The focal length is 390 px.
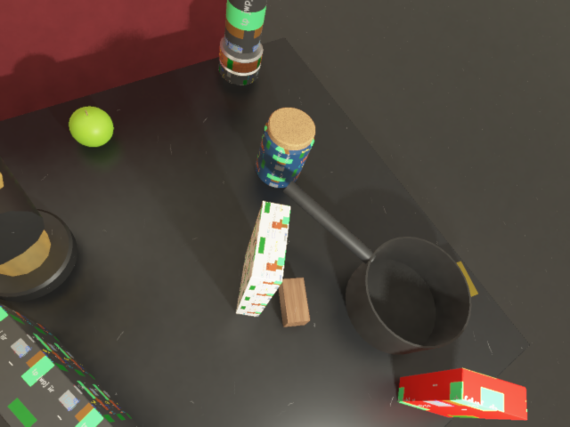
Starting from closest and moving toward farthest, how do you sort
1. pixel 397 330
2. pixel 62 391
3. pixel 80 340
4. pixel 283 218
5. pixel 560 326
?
1. pixel 62 391
2. pixel 283 218
3. pixel 80 340
4. pixel 397 330
5. pixel 560 326

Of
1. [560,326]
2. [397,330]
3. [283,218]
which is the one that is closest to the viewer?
[283,218]

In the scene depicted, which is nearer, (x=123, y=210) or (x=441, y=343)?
(x=441, y=343)

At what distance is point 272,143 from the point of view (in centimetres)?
62.4

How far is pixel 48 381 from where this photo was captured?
0.39m

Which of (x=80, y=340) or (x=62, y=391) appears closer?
(x=62, y=391)

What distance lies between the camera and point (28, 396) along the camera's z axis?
37.8cm

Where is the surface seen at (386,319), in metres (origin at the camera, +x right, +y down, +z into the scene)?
(0.169, 0.177, 0.652)

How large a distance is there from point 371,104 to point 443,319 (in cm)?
144.7

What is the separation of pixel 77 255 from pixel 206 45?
0.69 m

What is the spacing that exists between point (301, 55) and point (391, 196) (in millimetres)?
1404

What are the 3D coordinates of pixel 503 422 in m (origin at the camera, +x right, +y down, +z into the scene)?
(0.754, 0.721, 1.354)

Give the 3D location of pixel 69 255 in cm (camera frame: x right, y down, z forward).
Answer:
(-31.2, 6.1, 56.7)

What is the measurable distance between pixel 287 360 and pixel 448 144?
1605mm

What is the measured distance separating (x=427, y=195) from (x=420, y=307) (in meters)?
1.14

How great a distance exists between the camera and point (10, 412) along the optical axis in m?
0.37

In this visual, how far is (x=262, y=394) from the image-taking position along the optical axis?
0.57 meters

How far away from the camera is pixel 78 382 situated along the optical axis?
1.384ft

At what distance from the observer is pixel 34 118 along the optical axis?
68.8 centimetres

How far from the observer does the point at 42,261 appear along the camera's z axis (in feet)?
1.81

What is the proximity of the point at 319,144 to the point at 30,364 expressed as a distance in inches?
23.20

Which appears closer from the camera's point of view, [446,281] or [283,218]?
[283,218]

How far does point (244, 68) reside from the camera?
0.77 meters
